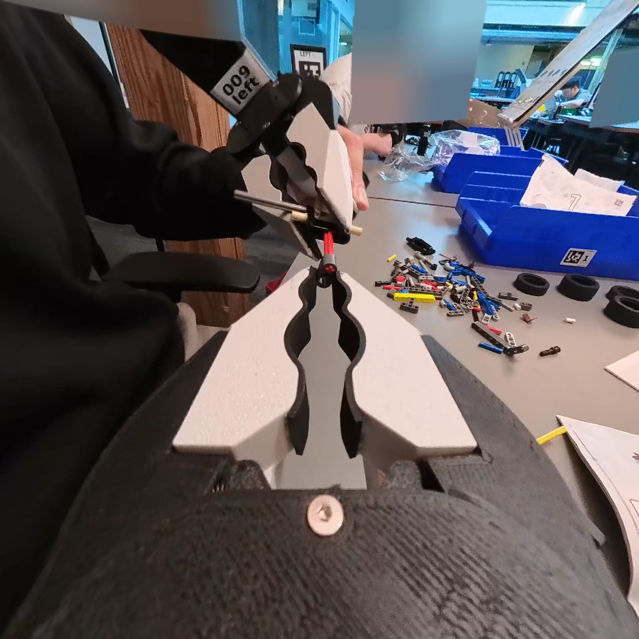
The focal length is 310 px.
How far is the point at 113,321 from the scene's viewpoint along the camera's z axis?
28.7 centimetres

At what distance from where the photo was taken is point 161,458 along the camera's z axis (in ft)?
0.209

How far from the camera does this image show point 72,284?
250 mm

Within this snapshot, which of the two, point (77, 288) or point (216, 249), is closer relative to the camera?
point (77, 288)

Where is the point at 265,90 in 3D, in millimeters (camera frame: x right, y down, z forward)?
(-40, -174, 220)

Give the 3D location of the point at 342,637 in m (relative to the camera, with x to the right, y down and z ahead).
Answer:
(0.003, 0.039, 0.041)

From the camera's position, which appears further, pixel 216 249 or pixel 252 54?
pixel 216 249

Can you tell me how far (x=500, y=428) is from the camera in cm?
6.8

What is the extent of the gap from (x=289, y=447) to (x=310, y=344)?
259 mm

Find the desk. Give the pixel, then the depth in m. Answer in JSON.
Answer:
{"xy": [553, 382], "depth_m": 0.309}

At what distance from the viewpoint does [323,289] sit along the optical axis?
41.8 centimetres

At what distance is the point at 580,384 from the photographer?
0.308m

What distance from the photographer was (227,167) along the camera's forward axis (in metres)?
0.228

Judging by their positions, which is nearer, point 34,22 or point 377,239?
point 34,22

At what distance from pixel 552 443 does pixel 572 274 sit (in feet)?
1.014

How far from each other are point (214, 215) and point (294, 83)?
0.208 meters

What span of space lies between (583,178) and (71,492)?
0.844m

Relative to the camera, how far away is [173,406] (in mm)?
74
